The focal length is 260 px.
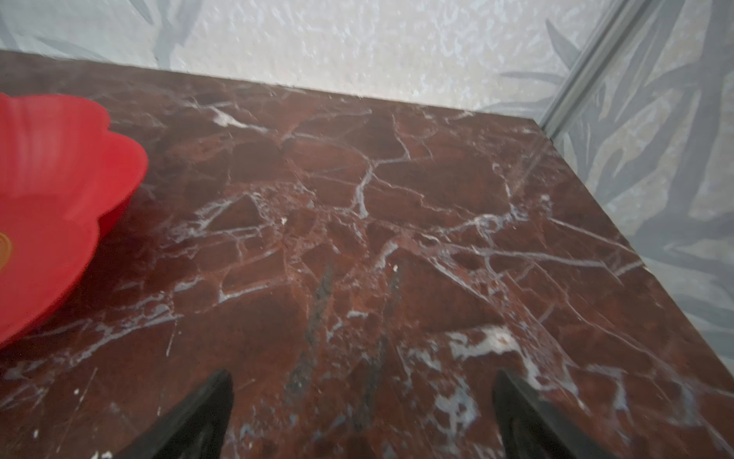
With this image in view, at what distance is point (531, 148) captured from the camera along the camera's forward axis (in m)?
0.37

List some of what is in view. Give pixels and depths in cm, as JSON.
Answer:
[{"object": "glossy red scalloped dish", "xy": [54, 187], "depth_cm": 20.4}]

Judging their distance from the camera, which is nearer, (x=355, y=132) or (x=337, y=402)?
(x=337, y=402)

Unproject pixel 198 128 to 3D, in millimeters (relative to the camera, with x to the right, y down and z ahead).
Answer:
(-188, -105, 290)

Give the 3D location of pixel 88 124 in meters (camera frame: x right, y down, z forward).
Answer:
(-0.217, -0.077, 0.201)

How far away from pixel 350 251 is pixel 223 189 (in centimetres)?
13.0

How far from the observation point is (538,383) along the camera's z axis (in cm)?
17.8

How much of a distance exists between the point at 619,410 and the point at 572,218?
173 mm

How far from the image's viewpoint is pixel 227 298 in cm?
18.0

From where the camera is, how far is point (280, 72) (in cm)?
39.4

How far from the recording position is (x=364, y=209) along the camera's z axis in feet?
0.82

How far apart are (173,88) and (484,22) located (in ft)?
1.36

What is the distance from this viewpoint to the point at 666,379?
19.3cm

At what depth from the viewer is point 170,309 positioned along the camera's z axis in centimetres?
17.0

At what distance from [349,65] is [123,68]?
0.30 meters

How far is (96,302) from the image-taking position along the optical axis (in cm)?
16.5

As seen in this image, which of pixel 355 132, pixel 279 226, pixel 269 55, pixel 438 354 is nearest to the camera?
pixel 438 354

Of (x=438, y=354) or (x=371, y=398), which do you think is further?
(x=438, y=354)
